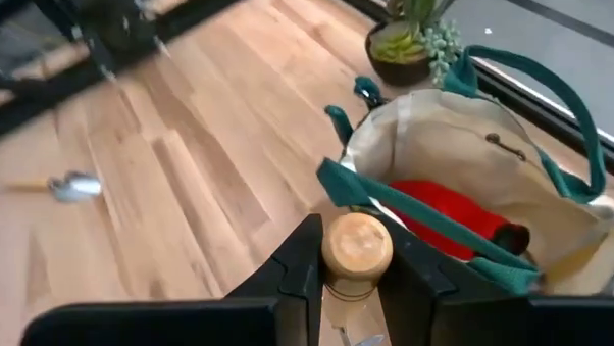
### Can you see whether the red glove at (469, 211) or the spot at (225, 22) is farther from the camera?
The spot at (225, 22).

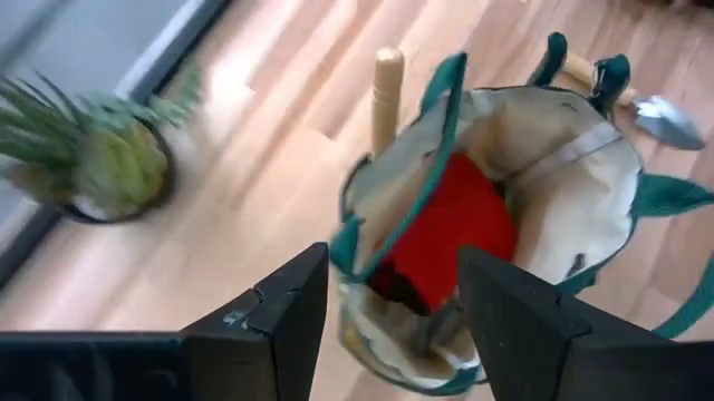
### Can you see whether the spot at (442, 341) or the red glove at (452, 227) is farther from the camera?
The red glove at (452, 227).

